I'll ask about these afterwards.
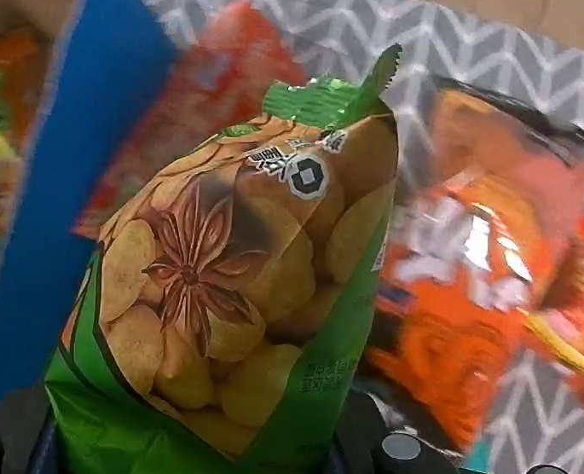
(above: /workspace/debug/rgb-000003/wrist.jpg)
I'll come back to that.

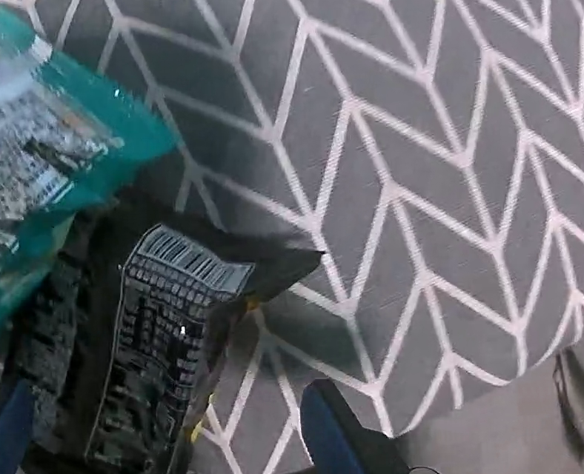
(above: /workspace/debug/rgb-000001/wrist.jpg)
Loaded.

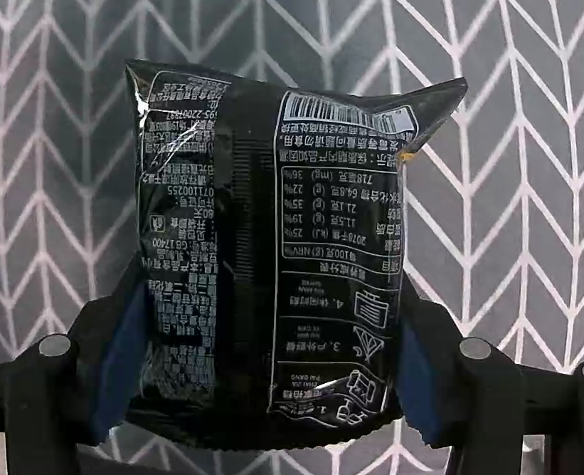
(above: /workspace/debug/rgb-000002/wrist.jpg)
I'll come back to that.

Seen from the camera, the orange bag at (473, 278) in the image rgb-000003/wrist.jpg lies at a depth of 209 millimeters.
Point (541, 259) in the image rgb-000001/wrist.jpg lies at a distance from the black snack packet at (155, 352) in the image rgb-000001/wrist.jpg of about 136 millimeters.
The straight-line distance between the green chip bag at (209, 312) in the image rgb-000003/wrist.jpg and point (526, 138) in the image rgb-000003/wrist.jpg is 185 millimeters.
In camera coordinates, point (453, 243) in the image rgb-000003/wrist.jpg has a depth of 212 millimeters.
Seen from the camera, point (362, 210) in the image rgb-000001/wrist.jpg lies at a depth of 147 millimeters.
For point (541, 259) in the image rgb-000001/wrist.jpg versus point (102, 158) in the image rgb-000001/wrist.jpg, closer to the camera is point (102, 158) in the image rgb-000001/wrist.jpg.
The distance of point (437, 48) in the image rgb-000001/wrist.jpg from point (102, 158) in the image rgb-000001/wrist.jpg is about 115 millimeters.
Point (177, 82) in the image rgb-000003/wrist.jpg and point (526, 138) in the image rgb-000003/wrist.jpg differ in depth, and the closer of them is point (526, 138) in the image rgb-000003/wrist.jpg.
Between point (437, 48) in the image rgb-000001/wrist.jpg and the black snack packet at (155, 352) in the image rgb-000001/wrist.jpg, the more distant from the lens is point (437, 48) in the image rgb-000001/wrist.jpg.
